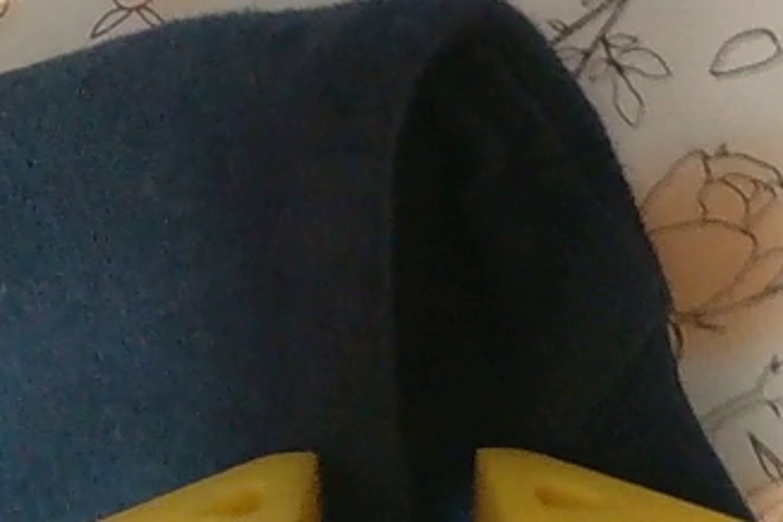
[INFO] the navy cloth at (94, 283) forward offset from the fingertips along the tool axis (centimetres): 2
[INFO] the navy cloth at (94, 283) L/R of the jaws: left
